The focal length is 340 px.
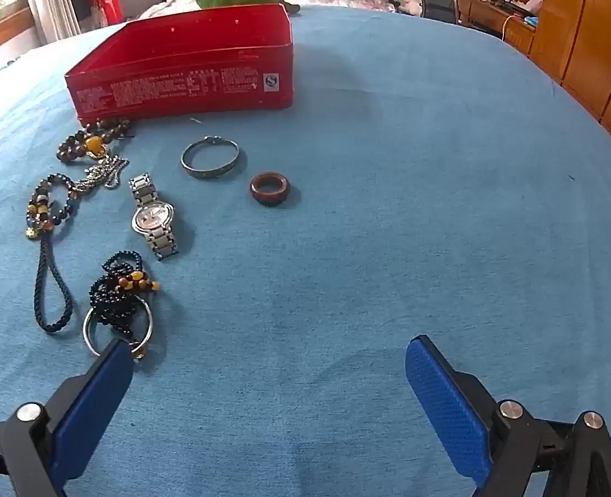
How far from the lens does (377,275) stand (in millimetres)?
201

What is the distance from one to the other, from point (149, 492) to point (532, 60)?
94.21 inches

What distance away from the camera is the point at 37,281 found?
0.581 feet

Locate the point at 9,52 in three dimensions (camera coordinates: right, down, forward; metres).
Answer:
(-1.548, -1.065, 1.049)

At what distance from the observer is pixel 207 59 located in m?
0.268

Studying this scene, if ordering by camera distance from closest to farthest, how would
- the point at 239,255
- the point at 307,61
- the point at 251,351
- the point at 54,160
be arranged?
the point at 251,351, the point at 239,255, the point at 54,160, the point at 307,61

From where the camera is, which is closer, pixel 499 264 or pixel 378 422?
pixel 378 422

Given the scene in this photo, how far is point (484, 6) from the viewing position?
5.733 ft

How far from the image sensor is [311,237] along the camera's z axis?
0.709 feet

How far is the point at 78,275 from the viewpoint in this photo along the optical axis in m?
0.186

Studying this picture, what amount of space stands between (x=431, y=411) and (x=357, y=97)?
1.080 feet

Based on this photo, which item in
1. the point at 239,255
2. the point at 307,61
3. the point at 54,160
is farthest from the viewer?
the point at 307,61

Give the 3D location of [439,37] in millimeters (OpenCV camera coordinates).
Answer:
(285, -422, 554)

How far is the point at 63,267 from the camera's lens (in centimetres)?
18.8

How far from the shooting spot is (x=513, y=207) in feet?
0.816

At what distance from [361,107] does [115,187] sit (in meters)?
0.247

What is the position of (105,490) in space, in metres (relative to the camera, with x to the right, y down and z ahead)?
(-0.093, 0.120, 0.112)

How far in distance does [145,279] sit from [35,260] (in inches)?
4.09

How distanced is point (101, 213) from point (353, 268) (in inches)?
7.30

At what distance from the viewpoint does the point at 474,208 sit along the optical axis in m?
0.244

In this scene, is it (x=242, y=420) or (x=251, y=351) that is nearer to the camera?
(x=242, y=420)

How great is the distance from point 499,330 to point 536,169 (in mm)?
209

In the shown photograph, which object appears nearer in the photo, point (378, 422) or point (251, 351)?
point (378, 422)
